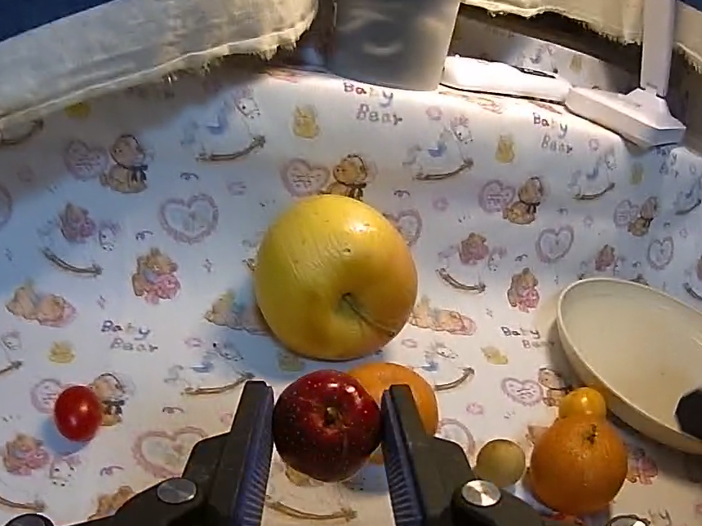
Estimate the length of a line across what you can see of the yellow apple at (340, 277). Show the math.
Real size ≈ 8.6 cm
Edges: (254, 277), (416, 277)
Size in pixels = 416 - 254 = 162 px
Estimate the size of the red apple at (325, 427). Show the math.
Real size ≈ 2.6 cm
Edges: (290, 384), (360, 468)
Size in pixels = √((360 - 290)² + (468 - 384)²) = 109 px
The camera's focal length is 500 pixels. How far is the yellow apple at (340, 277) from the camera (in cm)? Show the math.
Depth = focal length · real size / size in pixels = 500 · 8.6 / 162 = 26.5 cm
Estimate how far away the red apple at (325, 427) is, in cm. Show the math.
Depth = focal length · real size / size in pixels = 500 · 2.6 / 109 = 11.9 cm
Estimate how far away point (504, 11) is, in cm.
32.0
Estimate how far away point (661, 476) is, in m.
0.219
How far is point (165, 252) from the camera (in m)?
0.302
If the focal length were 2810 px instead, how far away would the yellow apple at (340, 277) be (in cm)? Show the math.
Depth = focal length · real size / size in pixels = 2810 · 8.6 / 162 = 149.2 cm
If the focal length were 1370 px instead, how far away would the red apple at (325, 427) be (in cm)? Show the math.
Depth = focal length · real size / size in pixels = 1370 · 2.6 / 109 = 32.7 cm
